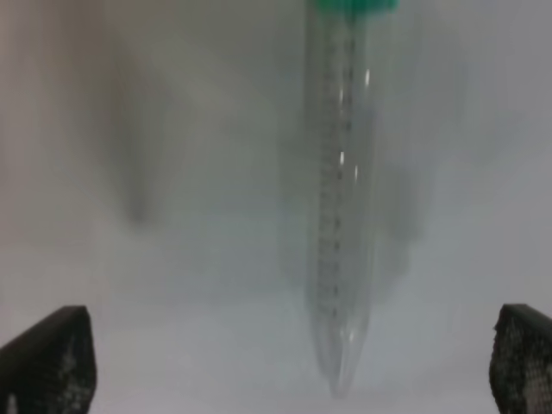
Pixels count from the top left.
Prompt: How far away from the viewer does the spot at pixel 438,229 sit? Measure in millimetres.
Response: Looks like 170 mm.

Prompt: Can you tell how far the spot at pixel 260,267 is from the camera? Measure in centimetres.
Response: Somewhere near 16.7 cm.

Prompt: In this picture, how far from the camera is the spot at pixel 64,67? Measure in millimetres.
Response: The spot at pixel 64,67 sits about 154 mm away.

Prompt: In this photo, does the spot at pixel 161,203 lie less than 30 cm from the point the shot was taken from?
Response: Yes

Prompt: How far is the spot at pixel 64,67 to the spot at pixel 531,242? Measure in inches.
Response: Approximately 6.1 in.

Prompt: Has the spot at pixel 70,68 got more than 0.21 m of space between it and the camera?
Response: No

